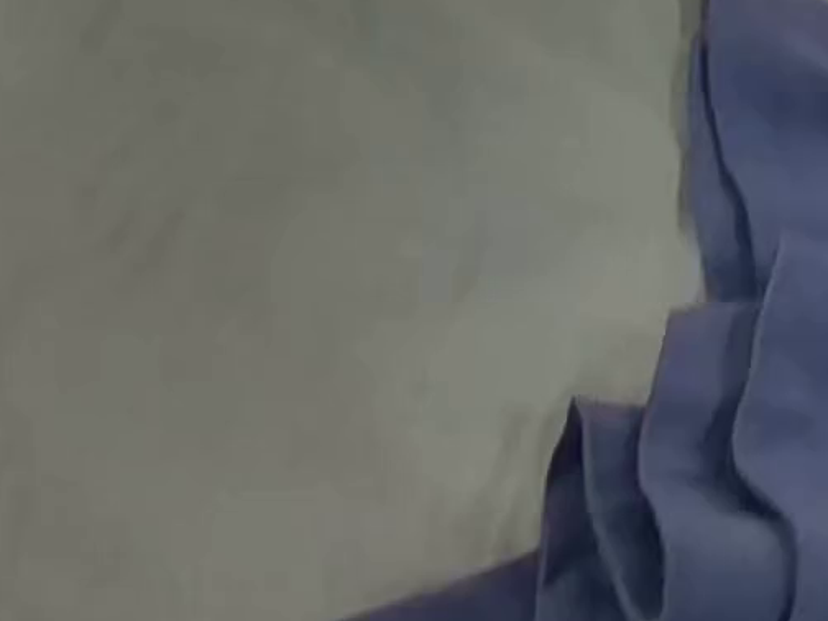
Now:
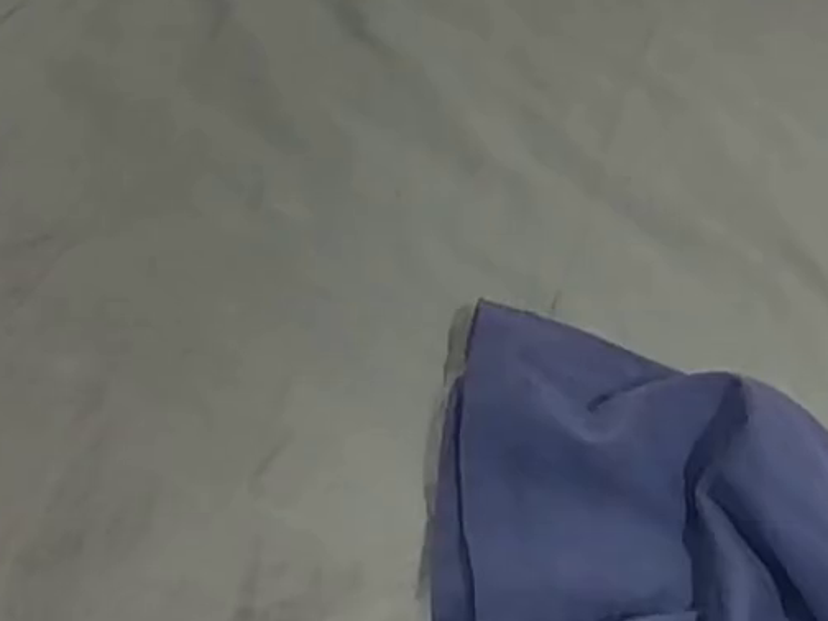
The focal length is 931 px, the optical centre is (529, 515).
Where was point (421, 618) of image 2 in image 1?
[686, 252]
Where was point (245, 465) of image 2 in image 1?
[469, 106]
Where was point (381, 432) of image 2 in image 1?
[618, 80]
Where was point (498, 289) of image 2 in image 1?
out of view
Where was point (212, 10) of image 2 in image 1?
out of view
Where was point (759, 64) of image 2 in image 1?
out of view
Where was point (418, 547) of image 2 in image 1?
[671, 180]
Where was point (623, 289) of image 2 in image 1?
out of view
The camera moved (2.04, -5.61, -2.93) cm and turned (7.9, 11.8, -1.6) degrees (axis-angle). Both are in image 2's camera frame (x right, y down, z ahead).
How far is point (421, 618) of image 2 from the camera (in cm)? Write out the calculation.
Same point in image 1: (686, 252)
Lens distortion: too large to triangulate
Depth by eye ≈ 23.2 cm
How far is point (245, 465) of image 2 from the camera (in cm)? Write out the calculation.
Same point in image 1: (469, 106)
Lens distortion: too large to triangulate
Depth by eye ≈ 24.1 cm
